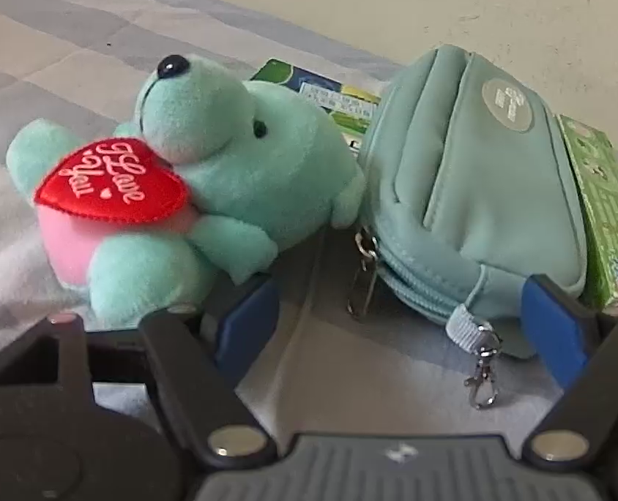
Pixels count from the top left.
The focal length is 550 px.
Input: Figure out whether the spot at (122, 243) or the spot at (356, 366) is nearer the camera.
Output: The spot at (122, 243)
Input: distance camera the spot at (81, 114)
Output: About 25.7 centimetres
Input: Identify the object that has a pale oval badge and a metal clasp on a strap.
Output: It is a mint green zippered pouch.
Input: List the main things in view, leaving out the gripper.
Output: plush bear, zippered pouch, green packages, checked cloth
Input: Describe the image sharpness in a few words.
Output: slightly soft and grainy
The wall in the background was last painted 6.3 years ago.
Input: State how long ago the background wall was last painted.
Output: 6.3 years ago
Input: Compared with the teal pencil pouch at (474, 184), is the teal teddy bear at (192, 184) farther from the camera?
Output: Nope
